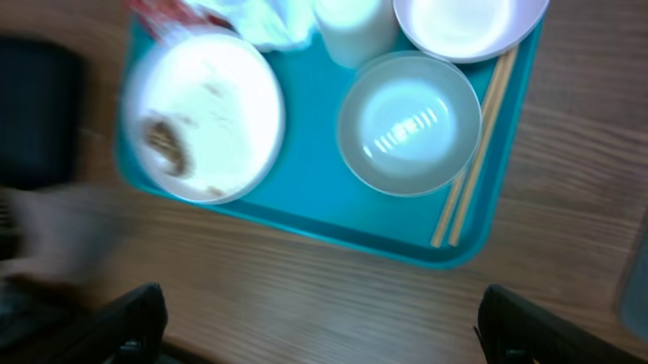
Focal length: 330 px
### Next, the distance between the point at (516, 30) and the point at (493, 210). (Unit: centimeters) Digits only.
15.3

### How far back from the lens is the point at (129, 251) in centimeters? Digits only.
40.6

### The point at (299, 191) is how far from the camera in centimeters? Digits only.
34.6

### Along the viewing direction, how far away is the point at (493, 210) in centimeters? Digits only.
29.1

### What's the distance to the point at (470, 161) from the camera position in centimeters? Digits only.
30.2

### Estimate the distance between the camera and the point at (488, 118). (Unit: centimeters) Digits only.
29.4

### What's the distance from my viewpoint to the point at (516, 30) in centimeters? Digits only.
27.0

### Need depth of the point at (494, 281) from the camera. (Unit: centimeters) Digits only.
30.7

